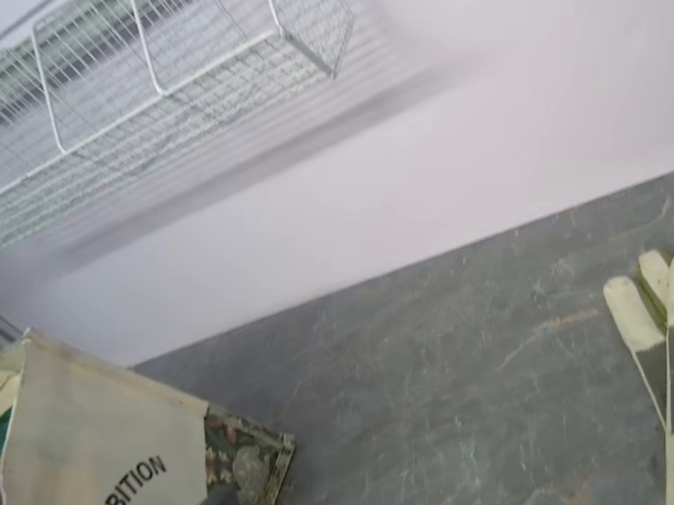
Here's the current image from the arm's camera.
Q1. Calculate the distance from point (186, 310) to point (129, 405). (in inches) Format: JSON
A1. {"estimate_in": 16.2}

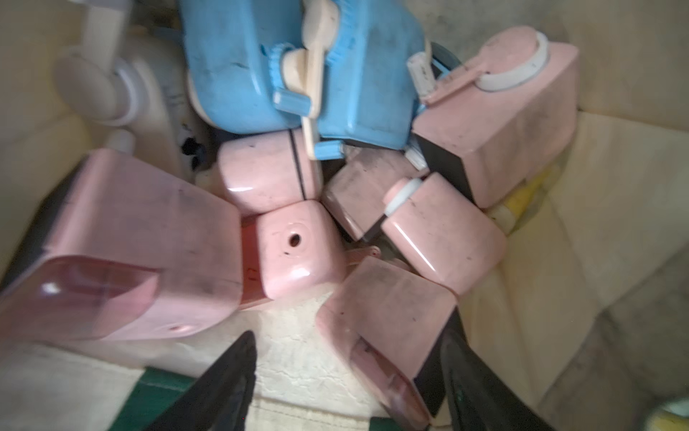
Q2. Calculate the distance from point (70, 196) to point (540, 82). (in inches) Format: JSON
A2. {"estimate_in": 8.4}

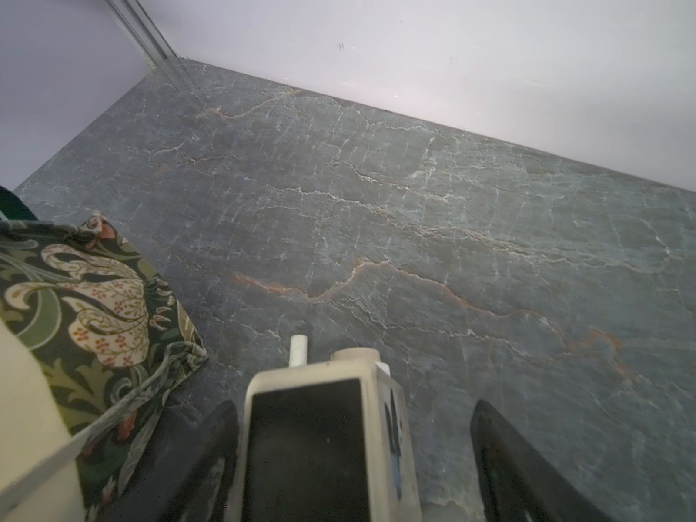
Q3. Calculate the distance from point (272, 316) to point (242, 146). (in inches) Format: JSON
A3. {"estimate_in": 7.2}

